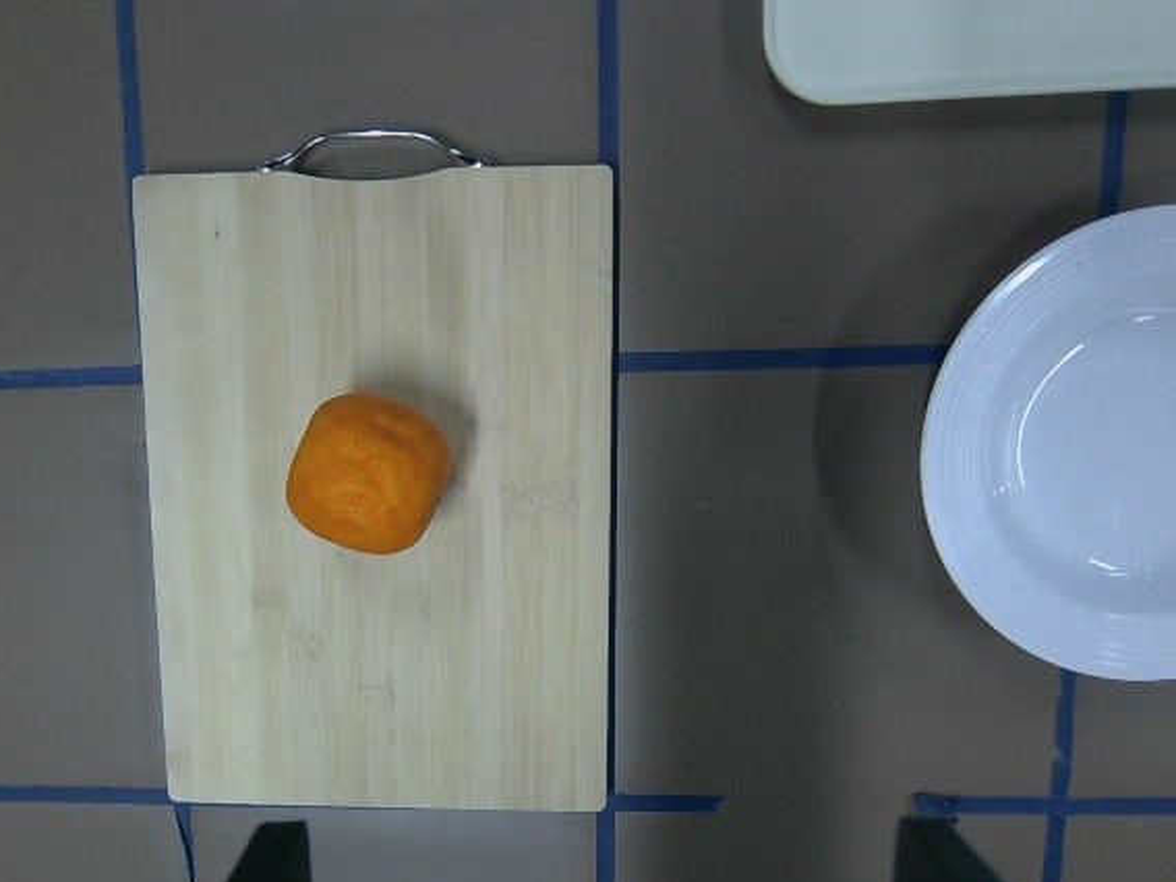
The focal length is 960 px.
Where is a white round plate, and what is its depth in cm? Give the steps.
Location: (1048, 429)
Edges: (1048, 247), (1048, 659)
Apparent size = 659 - 247 = 412 px
Actual size: about 20.2 cm
Distance = focal length * actual size / apparent size = 960 * 20.2 / 412 = 47.1 cm
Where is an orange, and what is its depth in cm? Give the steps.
Location: (373, 464)
Edges: (338, 542), (400, 402)
Apparent size = sqrt((400 - 338)^2 + (542 - 402)^2) = 153 px
Actual size: about 6.8 cm
Distance = focal length * actual size / apparent size = 960 * 6.8 / 153 = 42.7 cm
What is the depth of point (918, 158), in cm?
47.7
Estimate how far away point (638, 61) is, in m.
0.47
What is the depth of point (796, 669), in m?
0.51
